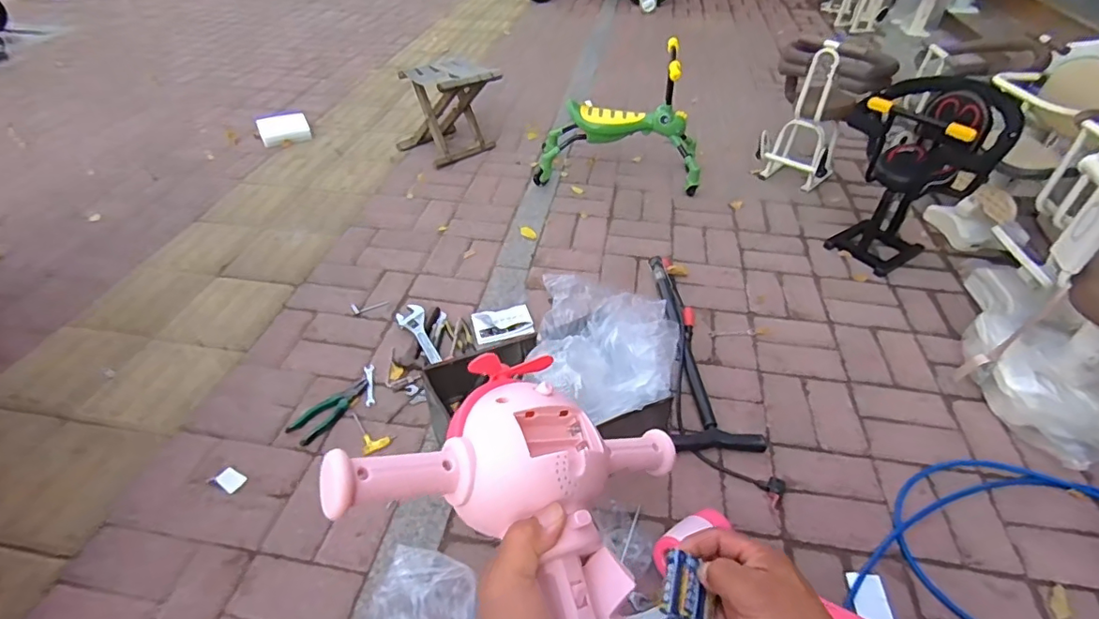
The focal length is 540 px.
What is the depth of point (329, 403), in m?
1.15
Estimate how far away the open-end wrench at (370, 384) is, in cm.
122.6
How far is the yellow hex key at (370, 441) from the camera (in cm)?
113.4
